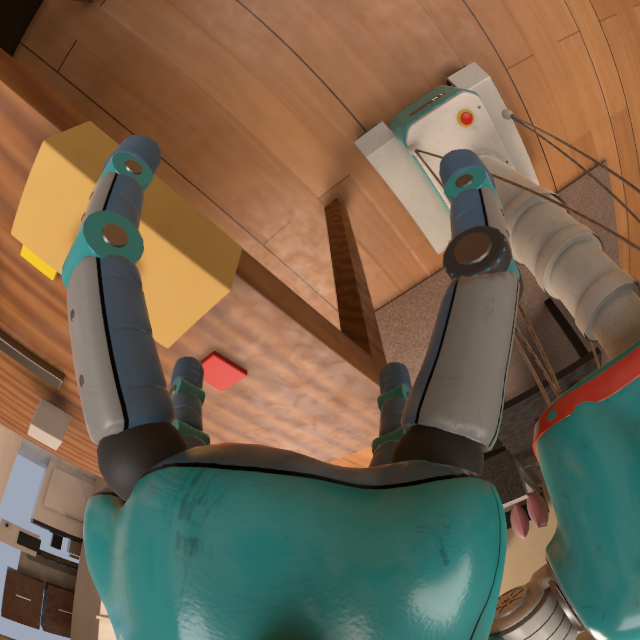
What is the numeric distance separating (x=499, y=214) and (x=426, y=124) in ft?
2.50

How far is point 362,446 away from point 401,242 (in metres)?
0.83

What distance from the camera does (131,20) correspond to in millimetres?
554

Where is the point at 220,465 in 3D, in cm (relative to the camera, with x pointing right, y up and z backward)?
(-1.1, -1.5, -3.2)

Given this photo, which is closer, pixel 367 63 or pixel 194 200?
pixel 367 63

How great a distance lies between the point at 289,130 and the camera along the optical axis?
86.6cm

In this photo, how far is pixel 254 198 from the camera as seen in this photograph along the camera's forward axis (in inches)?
39.86

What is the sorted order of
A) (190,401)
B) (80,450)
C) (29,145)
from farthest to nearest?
(80,450), (29,145), (190,401)

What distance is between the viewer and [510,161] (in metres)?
0.71

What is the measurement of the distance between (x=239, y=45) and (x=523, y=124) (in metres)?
0.78

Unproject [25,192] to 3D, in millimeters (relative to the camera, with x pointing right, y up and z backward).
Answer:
(-202, 88, -149)

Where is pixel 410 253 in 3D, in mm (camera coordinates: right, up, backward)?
(340, 249, -1183)

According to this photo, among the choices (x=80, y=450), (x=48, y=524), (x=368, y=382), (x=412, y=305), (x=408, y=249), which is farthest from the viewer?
(x=48, y=524)

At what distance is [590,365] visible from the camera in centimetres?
104.7

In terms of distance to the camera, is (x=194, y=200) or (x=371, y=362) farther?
(x=194, y=200)

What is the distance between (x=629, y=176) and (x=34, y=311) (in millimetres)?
1923

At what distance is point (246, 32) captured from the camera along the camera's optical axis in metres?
0.65

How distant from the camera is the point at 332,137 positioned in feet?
2.91

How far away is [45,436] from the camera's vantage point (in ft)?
1.19

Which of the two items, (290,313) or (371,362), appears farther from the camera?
(371,362)

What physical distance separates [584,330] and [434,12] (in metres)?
0.92

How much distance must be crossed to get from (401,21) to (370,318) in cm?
84.7

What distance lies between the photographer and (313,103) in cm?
81.1
